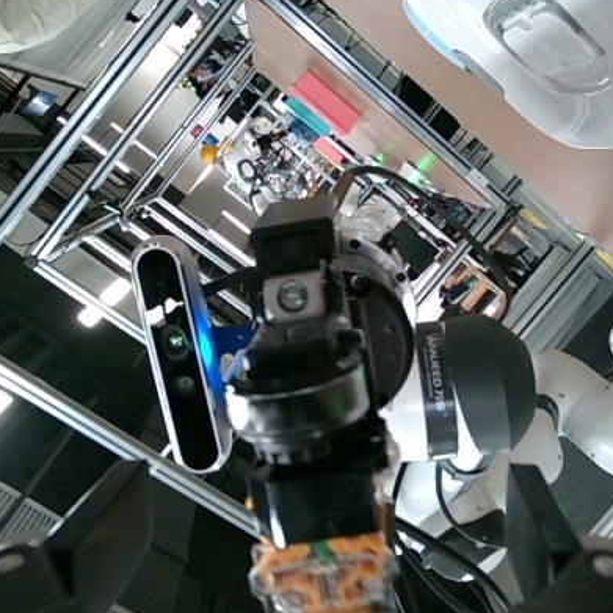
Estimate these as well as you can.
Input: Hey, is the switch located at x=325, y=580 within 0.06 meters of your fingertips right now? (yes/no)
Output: No
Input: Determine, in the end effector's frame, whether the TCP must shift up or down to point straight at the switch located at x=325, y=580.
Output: Down
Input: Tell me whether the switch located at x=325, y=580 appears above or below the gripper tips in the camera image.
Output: Below
